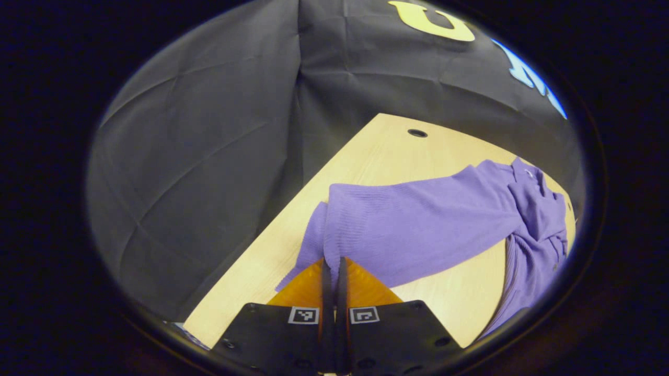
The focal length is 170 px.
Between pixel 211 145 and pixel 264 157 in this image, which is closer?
pixel 211 145

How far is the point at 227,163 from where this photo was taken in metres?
0.528

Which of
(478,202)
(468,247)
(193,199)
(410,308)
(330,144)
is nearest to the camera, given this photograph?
(410,308)

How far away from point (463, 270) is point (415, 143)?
1.024 feet

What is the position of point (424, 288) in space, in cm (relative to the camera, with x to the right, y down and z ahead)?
(9.1, 11.2, 12.5)

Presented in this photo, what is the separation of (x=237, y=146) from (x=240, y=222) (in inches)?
14.73

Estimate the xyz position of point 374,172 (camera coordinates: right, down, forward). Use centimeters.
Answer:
(6.6, -3.7, 26.7)

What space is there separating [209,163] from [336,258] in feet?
1.870

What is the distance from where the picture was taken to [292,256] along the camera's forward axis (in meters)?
0.168

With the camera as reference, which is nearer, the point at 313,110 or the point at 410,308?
the point at 410,308

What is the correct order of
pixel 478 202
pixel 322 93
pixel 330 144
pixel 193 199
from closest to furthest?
pixel 478 202
pixel 193 199
pixel 322 93
pixel 330 144

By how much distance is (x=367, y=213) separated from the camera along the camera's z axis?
0.193 metres

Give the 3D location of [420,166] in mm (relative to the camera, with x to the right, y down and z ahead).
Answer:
(157, -53, 273)

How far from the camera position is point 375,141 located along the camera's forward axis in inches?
13.81

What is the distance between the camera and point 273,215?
0.854m

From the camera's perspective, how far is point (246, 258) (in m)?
0.165

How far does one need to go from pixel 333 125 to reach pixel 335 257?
0.742 meters

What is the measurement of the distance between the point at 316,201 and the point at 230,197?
0.532 m

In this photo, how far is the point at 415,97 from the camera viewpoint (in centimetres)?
45.2

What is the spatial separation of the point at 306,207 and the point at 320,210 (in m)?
0.034

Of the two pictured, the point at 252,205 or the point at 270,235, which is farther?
the point at 252,205

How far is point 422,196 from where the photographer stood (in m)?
0.204

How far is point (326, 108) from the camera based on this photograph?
69.5 centimetres
